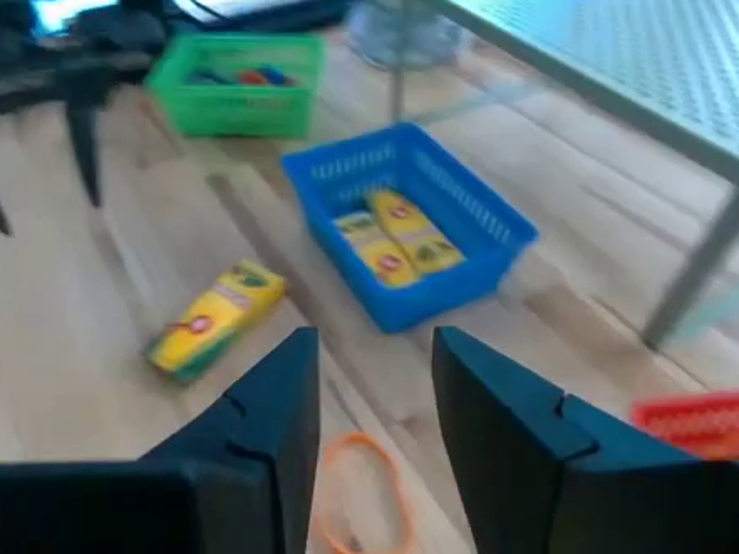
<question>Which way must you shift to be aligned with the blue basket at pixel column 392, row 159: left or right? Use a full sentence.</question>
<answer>From the hand's current position, the blue basket at pixel column 392, row 159 is to the right.</answer>
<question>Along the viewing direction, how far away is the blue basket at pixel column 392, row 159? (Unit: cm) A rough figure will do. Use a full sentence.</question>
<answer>The range from the camera to the blue basket at pixel column 392, row 159 is 43 cm.</answer>
